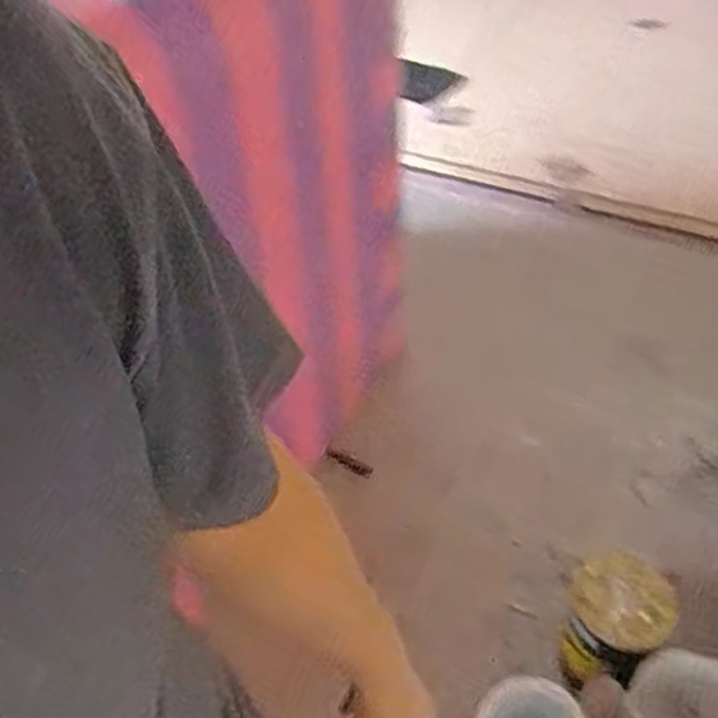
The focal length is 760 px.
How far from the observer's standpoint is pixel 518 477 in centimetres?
171.4

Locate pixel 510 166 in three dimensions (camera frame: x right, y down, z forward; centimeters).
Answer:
(52.3, -66.2, 261.6)

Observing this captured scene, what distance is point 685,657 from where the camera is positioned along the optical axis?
3.803 ft

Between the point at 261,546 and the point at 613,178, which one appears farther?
the point at 613,178

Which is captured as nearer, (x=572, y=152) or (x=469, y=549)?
(x=469, y=549)

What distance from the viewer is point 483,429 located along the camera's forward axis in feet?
6.045

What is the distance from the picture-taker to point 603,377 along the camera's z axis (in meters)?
2.142

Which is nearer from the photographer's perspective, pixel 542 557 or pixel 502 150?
pixel 542 557

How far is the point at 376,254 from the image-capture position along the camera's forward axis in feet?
6.241

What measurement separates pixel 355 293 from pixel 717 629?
1.084 m

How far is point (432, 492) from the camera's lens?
5.477 feet

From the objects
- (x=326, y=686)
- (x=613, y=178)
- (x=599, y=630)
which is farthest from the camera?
(x=613, y=178)

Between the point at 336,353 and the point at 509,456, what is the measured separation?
48.7 centimetres

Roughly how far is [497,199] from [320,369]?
1.153 m

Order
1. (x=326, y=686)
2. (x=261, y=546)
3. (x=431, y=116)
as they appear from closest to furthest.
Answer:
(x=261, y=546) < (x=326, y=686) < (x=431, y=116)

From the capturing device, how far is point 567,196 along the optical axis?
8.256 feet

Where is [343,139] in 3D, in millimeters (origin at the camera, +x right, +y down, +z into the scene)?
(-35, -512, 1810)

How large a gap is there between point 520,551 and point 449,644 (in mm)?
249

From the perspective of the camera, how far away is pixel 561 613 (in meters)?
1.446

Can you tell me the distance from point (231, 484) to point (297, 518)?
0.107 meters

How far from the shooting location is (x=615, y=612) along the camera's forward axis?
118.2 centimetres

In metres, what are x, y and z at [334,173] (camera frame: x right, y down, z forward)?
(-0.057, -0.439, 1.826)

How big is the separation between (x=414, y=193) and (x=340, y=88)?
38.85 inches
